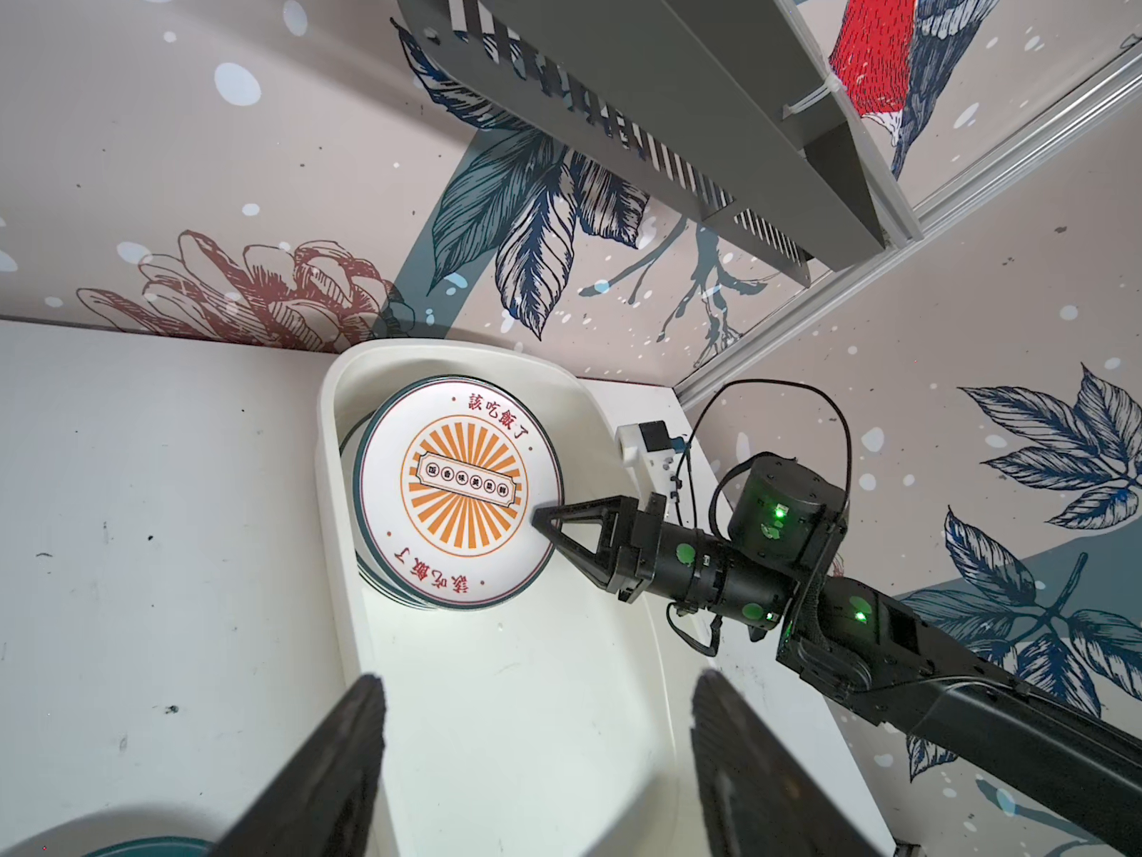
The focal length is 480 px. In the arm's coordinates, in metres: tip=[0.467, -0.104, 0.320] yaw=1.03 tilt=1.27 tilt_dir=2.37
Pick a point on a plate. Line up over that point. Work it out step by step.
Plate: at (457, 465)
Spot straight below the gripper: (218, 823)
Error right in the picture ~ 0.084 m
Error up in the picture ~ 0.223 m
Picture right, in the arm's axes = (cos(yaw), sin(yaw)) = (cos(1.03), sin(1.03)) = (0.515, 0.857)
Picture up, in the arm's axes = (-sin(yaw), cos(yaw)) = (-0.857, 0.515)
Move = error right * picture right + error up * picture up = 0.084 * (0.515, 0.857) + 0.223 * (-0.857, 0.515) = (-0.148, 0.187) m
Target = tip + move = (0.467, -0.104) + (-0.148, 0.187) = (0.319, 0.083) m
Length of the move = sqrt((-0.148)**2 + 0.187**2) = 0.238 m
Lined up to begin with (within 0.02 m)? 0.238 >= 0.02, so no
